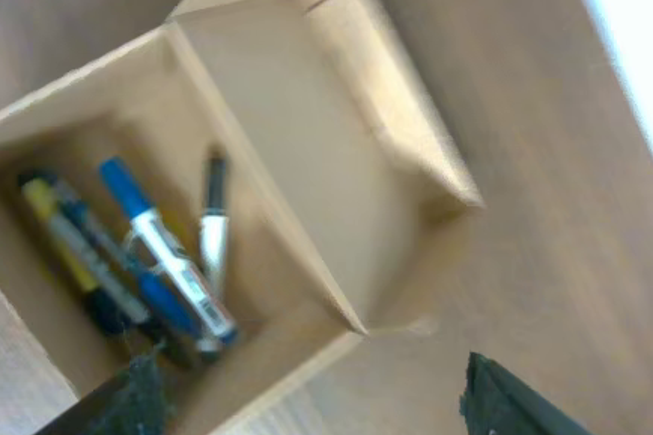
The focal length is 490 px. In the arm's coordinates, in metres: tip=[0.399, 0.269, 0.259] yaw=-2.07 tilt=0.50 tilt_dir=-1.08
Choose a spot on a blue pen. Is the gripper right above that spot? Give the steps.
Blue pen: at (160, 295)
Where the gripper would land: (214, 247)
Gap right in the image: about -0.036 m
Gap up in the image: about -0.031 m
Image right, in the arm's axes = (cos(yaw), sin(yaw)) = (cos(-2.07), sin(-2.07)) = (-0.479, -0.878)
Image up, in the arm's axes = (-sin(yaw), cos(yaw)) = (0.878, -0.479)
Move = gap right * image right + gap up * image up = -0.036 * (-0.479, -0.878) + (-0.031) * (0.878, -0.479) = (-0.010, 0.046) m
Target = tip + move = (0.399, 0.269) + (-0.010, 0.046) = (0.389, 0.315) m
Distance to move = sqrt((-0.010)^2 + 0.046^2) = 0.047 m
Lined up (within 0.02 m)? 0.047 >= 0.02, so no
